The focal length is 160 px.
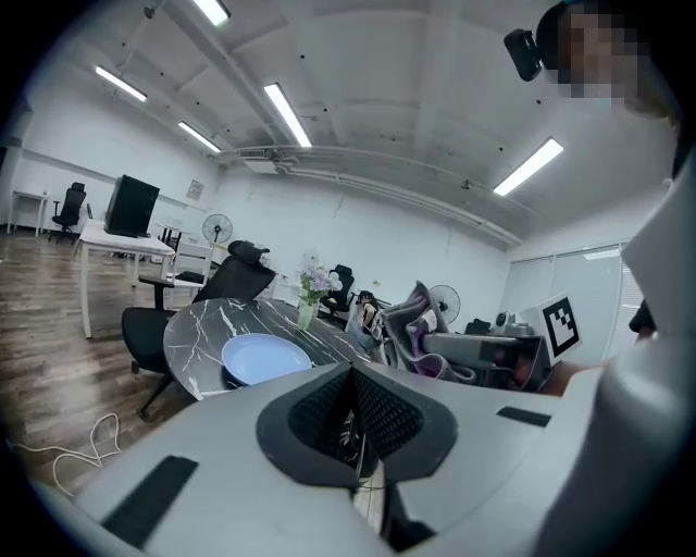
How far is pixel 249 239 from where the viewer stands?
369.3cm

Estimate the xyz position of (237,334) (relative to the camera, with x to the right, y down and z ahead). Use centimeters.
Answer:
(-38.0, 18.6, 49.2)

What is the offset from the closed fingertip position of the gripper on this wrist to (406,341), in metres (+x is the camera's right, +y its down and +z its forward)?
(0.055, 0.011, 0.054)

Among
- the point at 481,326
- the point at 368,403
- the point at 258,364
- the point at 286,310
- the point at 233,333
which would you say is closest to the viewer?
the point at 368,403

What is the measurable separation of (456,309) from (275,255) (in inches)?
149.92

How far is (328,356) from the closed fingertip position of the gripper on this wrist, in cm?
54.8

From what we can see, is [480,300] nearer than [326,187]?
Yes

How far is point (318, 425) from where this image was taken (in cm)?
7.0

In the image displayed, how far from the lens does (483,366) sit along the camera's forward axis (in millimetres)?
122

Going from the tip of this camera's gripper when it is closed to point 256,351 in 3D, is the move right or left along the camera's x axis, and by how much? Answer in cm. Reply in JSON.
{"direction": "left", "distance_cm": 28.9}

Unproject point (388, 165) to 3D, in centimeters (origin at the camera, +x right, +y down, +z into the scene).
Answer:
(85.4, -238.1, 293.3)

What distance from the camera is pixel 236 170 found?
13.098 ft

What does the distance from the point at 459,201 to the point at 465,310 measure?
2147mm

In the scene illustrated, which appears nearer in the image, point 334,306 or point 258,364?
point 258,364

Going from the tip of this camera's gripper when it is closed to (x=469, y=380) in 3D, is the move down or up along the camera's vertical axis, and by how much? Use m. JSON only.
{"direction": "down", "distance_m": 0.045}

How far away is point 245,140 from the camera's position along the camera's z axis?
9.719 feet

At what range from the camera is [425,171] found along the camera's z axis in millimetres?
2652

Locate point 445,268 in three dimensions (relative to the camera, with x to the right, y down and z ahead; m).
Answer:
(1.931, -0.251, 2.953)

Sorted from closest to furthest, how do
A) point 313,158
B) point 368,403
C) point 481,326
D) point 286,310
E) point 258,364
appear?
1. point 368,403
2. point 258,364
3. point 286,310
4. point 481,326
5. point 313,158

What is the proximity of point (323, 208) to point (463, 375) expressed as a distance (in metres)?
3.805

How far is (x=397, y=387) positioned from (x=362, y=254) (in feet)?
10.640

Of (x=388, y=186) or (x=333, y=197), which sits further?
(x=333, y=197)

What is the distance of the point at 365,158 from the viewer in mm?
2882

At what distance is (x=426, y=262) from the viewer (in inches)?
119.31

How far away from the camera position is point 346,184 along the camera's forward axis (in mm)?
3053

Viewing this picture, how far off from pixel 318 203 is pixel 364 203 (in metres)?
1.057

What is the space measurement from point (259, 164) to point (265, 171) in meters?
0.260
